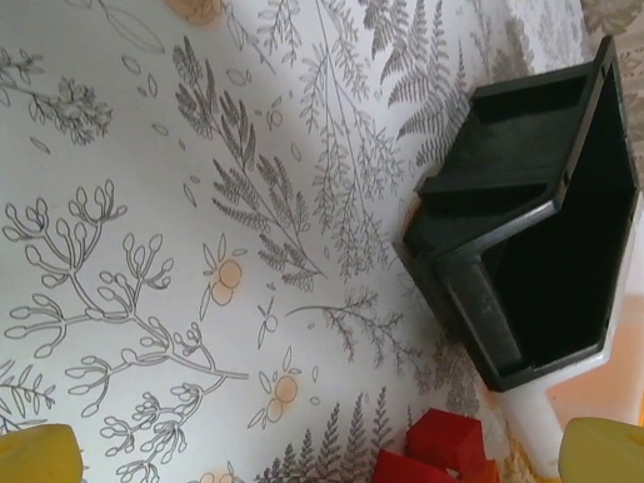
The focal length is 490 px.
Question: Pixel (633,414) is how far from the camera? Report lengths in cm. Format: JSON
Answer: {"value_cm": 35.3}

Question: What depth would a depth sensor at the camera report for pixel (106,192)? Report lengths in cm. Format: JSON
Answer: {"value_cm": 15.0}

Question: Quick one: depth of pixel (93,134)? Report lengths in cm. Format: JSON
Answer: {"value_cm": 14.7}

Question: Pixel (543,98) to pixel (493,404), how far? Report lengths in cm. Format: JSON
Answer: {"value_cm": 21.4}

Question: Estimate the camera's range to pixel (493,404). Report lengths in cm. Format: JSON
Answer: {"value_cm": 35.6}

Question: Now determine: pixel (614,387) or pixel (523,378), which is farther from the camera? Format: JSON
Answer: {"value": "pixel (614,387)"}

